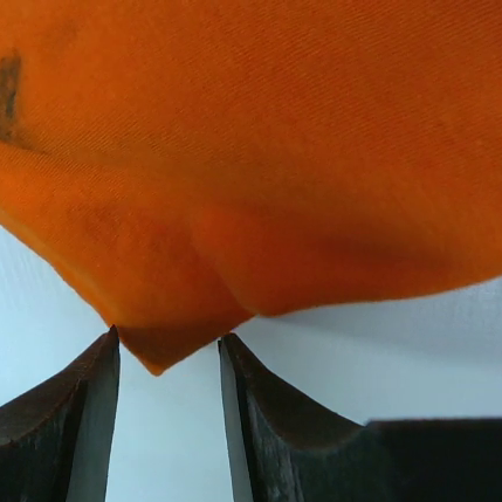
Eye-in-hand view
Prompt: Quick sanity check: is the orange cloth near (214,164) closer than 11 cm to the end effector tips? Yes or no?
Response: Yes

